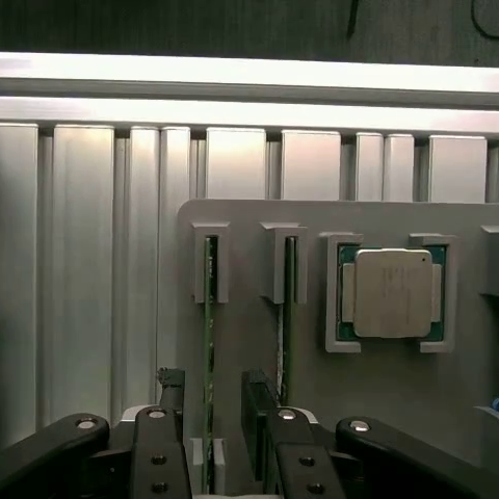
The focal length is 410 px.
**Question:** Please work out how wide the square silver processor chip is. (Unit: mm)
**Answer:** 38 mm

